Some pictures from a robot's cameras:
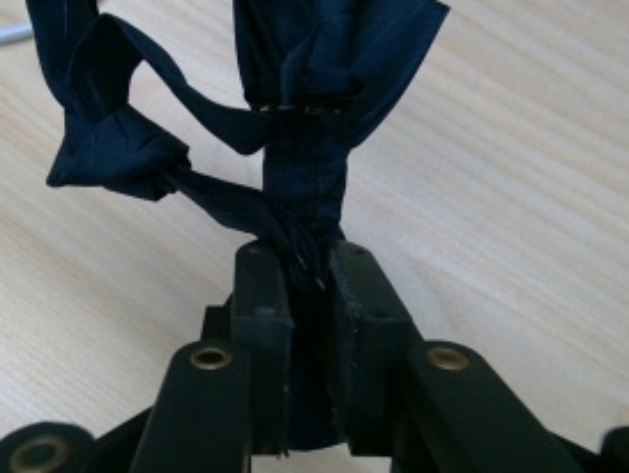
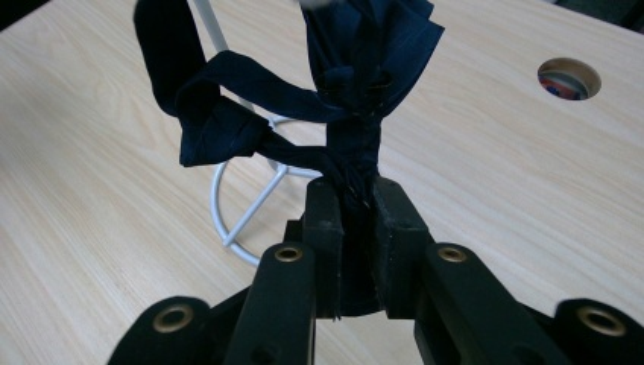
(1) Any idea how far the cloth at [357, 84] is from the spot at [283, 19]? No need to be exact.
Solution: A string stretched from the cloth at [357, 84] to the spot at [283, 19] would measure 12 inches.
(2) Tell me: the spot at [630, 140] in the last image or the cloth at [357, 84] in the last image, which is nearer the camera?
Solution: Between the cloth at [357, 84] in the last image and the spot at [630, 140] in the last image, the nearer to the camera turns out to be the cloth at [357, 84] in the last image.
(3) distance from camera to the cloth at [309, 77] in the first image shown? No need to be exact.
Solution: Seen from the camera, the cloth at [309, 77] in the first image shown lies at a depth of 4 inches.
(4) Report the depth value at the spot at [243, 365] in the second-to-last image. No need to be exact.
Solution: The picture puts the spot at [243, 365] in the second-to-last image at a depth of 3 inches.
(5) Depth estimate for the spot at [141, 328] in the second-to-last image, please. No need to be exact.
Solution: The distance between the lens and the spot at [141, 328] in the second-to-last image is 7 inches.
